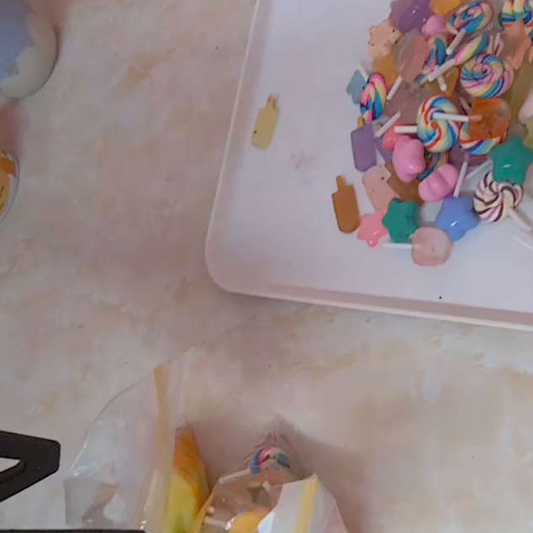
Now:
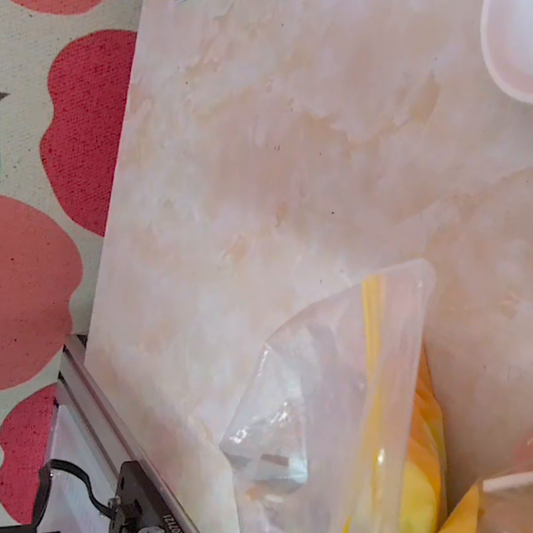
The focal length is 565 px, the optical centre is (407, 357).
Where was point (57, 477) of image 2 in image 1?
out of view
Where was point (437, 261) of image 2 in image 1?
[195, 381]
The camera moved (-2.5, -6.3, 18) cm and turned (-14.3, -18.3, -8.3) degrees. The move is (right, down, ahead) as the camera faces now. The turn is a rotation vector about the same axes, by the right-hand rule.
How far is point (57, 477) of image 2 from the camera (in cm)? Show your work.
Same point in image 1: out of view, so can't triangulate
Depth ≈ 58.6 cm
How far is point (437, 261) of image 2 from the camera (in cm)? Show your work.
Same point in image 1: (195, 381)
Lens distortion: small, but non-square pixels can throw off triangulation
Depth ≈ 24.0 cm
